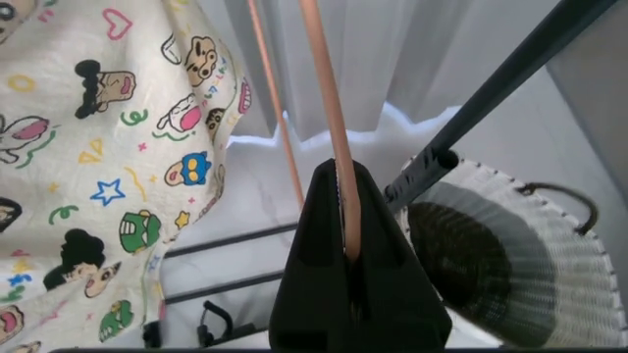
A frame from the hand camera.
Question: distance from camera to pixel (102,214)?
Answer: 282 millimeters

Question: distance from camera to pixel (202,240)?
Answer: 1047 millimeters

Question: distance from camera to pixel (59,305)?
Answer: 280 millimeters

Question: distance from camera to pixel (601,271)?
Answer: 609 millimeters

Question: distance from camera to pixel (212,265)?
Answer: 1028 millimeters

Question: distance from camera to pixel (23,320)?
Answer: 244 millimeters

